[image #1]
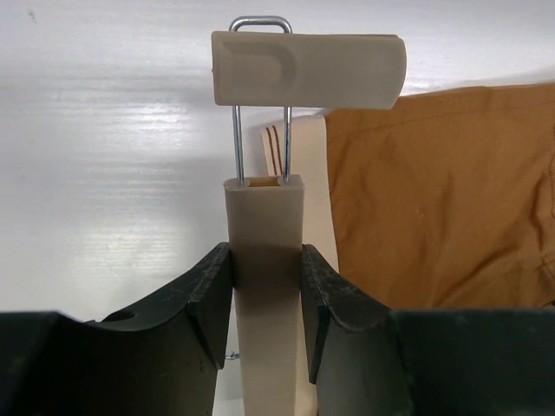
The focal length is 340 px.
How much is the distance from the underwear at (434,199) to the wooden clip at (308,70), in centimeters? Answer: 15.6 cm
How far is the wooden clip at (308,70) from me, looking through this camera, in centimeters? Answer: 9.7 cm
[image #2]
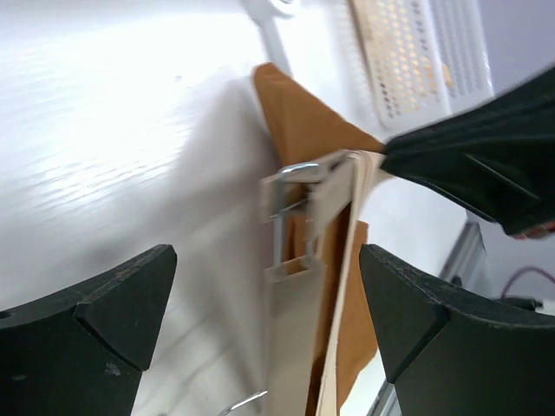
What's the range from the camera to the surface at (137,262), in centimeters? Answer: 11.7 cm
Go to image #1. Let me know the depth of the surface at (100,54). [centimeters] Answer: 16.8 cm
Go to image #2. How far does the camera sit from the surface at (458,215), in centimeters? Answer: 71.7 cm
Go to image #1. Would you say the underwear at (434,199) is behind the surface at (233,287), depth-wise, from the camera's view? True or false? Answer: true
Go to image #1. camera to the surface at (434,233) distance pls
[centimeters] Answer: 22.5 cm
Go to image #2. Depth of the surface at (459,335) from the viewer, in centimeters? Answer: 6.8 cm
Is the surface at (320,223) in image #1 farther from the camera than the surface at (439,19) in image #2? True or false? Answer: false
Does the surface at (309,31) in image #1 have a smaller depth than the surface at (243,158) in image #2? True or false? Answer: true
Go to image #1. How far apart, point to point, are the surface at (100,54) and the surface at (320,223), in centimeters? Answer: 15.0 cm
